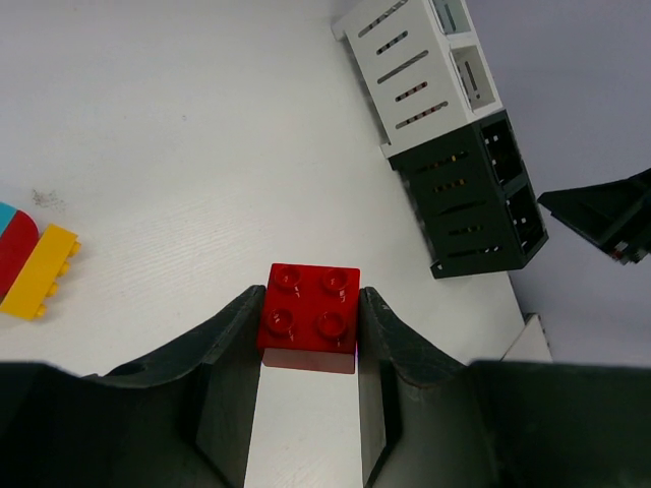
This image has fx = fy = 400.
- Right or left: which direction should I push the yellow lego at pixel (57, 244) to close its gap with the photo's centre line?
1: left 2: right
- 2
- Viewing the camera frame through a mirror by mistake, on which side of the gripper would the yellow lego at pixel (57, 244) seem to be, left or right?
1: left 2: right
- 2
